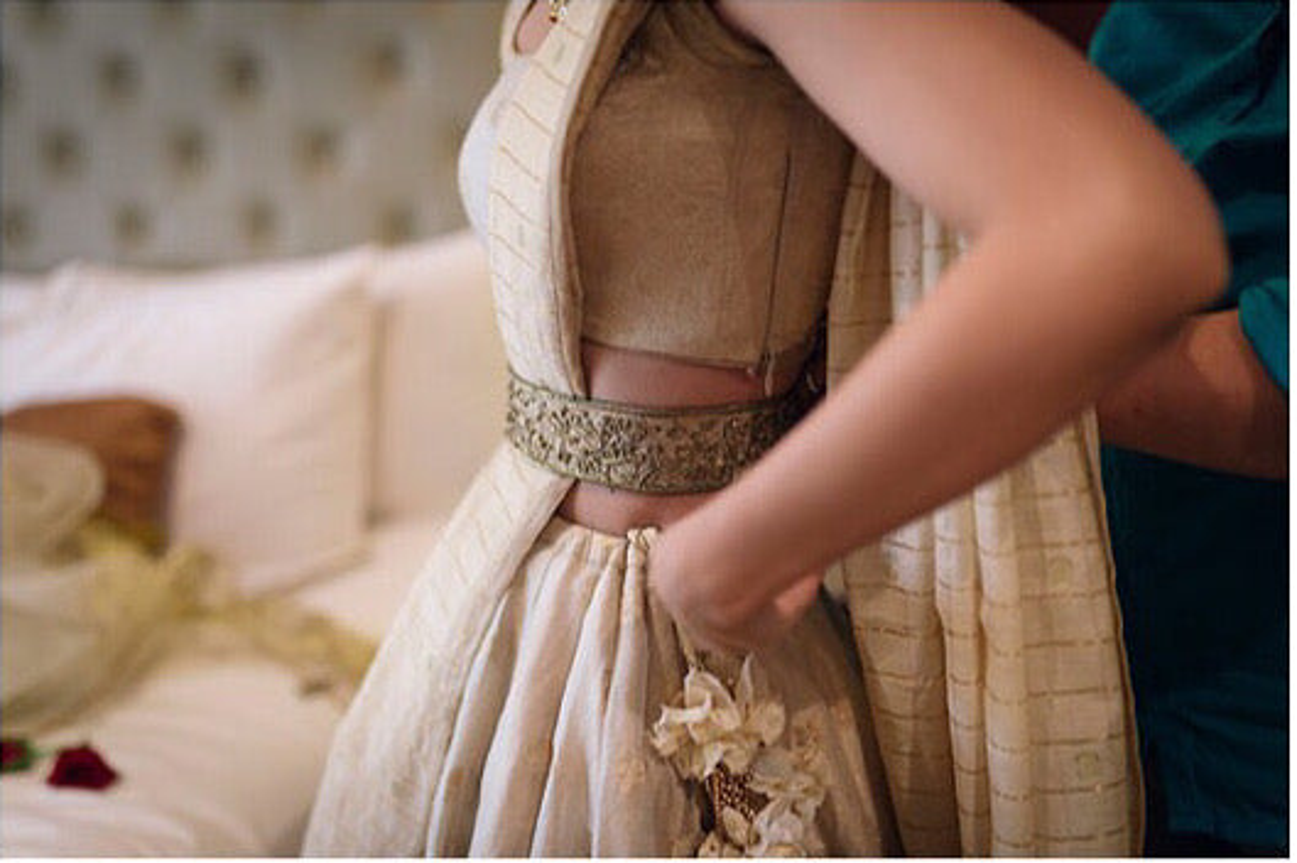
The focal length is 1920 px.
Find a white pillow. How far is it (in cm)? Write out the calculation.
Pixel: (435, 373)
Edge pixels: (425, 511), (445, 236)
Apparent span = √((445 - 425)² + (511 - 236)²) = 276 px
True span ≈ 37.8 cm
Depth = focal length × true span / apparent span = 1920 × 37.8 / 276 = 263.0 cm
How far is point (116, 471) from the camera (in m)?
2.403
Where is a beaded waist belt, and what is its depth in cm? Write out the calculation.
Pixel: (646, 437)
Edge pixels: (506, 435), (790, 427)
Apparent span = √((790 - 506)² + (435 - 427)²) = 284 px
True span ≈ 20.6 cm
Depth = focal length × true span / apparent span = 1920 × 20.6 / 284 = 139.3 cm
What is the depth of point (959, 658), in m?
1.385
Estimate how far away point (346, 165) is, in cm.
278.3
